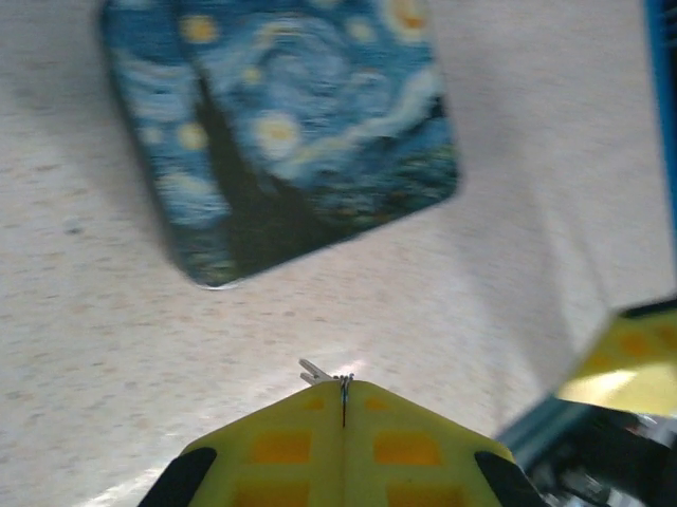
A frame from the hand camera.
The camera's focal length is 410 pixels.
The distance from the camera to the spot at pixel <75, 170> is 8.7 inches.
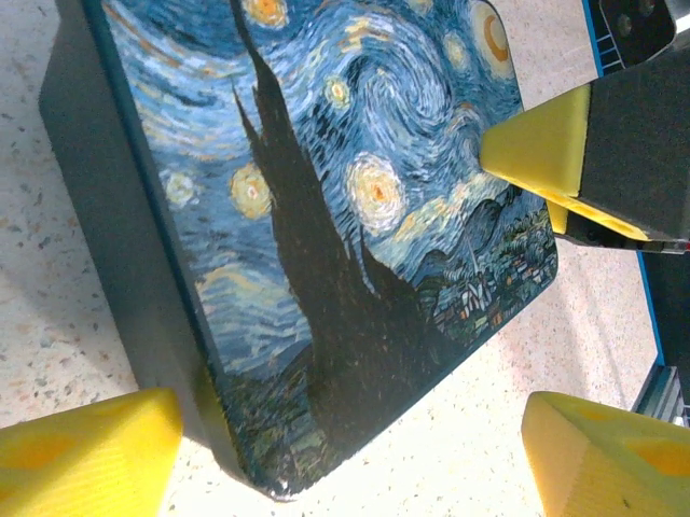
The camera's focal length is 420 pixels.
The distance from the camera to the spot at pixel <450, 402> is 9.8 inches.
